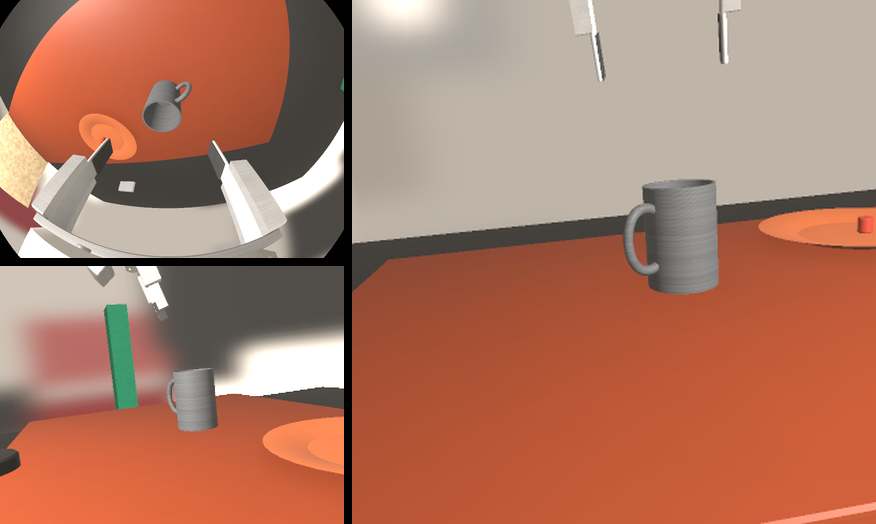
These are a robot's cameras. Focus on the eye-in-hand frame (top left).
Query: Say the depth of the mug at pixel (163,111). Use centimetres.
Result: ~30.6 cm
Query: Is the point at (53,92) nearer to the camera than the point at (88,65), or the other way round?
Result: the point at (88,65)
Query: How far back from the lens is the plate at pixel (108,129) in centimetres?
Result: ~39.6 cm
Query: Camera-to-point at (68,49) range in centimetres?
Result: ~20.6 cm
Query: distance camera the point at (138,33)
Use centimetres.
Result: ~20.6 cm
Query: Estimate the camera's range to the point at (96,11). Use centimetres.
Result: ~15.5 cm
